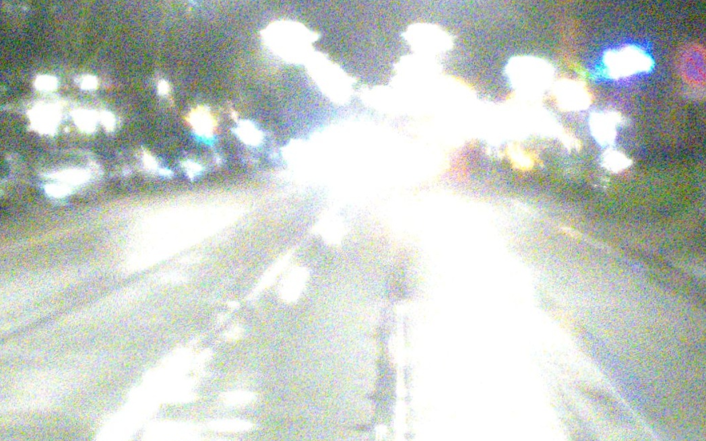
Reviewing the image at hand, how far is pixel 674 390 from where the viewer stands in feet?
45.6

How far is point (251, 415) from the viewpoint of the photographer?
1268 cm

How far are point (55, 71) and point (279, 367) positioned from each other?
1777 inches

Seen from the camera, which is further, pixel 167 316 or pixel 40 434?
pixel 167 316

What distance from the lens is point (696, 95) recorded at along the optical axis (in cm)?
3411

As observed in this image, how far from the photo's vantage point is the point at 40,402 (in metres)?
13.3

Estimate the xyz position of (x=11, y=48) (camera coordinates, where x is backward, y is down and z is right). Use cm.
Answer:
(-5988, -442, -884)

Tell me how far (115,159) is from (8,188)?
11336mm

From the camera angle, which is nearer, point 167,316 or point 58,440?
point 58,440

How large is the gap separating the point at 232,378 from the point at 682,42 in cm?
2025

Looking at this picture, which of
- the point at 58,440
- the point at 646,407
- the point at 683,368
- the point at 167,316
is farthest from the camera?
the point at 167,316

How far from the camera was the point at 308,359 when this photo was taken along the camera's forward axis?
15849 mm

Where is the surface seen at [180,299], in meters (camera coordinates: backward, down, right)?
(-21.36, 0.72, -1.59)

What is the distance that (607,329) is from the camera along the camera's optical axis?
18.9 meters

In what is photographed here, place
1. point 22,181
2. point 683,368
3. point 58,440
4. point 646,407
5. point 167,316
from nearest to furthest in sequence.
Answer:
1. point 58,440
2. point 646,407
3. point 683,368
4. point 167,316
5. point 22,181

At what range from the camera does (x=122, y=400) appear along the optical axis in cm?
1306

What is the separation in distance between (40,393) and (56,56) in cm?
4686

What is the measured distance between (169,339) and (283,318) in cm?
164

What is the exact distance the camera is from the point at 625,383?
15.1 m

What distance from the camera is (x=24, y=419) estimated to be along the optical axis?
12.5 metres

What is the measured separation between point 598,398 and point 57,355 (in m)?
4.55

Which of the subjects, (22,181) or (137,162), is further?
(137,162)

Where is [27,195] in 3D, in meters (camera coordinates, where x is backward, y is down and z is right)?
(-51.72, -0.55, -7.27)
